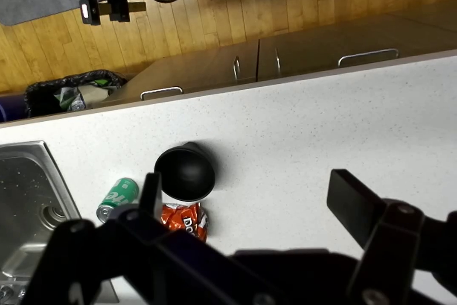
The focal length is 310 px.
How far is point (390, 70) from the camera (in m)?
0.500
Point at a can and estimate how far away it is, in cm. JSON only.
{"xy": [122, 195], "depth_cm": 66.1}
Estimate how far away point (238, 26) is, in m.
1.316
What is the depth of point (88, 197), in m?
0.771
